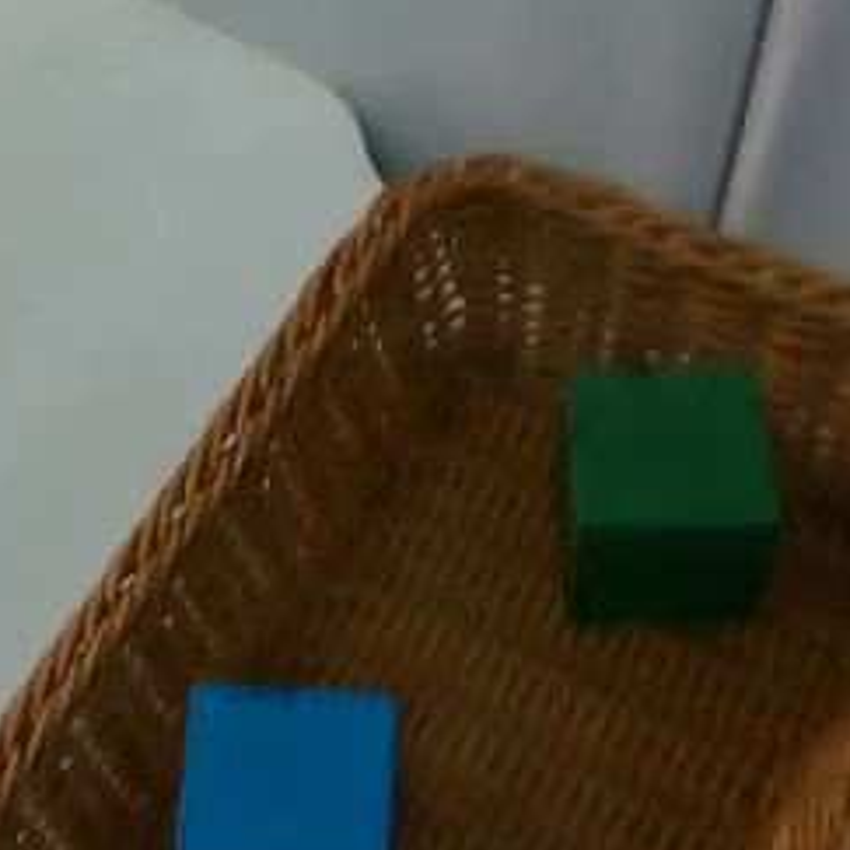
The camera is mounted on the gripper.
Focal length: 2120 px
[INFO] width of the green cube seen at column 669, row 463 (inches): 2.0
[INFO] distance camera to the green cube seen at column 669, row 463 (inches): 21.1
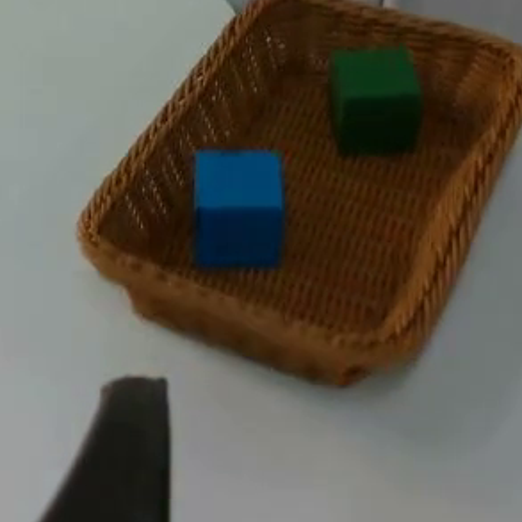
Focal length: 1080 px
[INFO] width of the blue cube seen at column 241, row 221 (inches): 2.0
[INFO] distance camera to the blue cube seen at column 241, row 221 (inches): 24.1
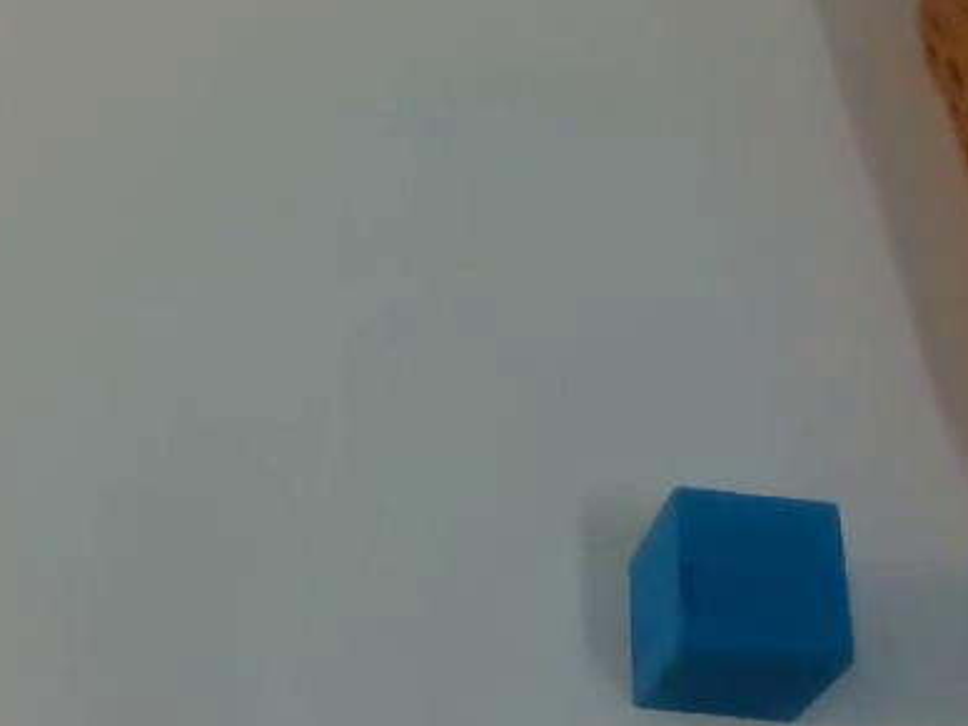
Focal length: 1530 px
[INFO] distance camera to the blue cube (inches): 16.8
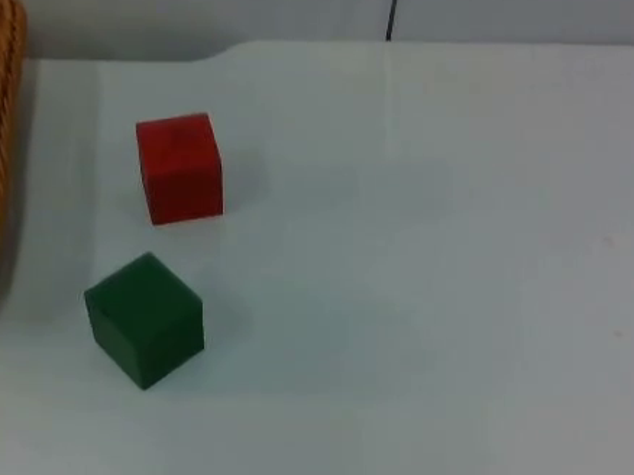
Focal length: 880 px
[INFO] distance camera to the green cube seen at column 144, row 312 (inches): 19.7
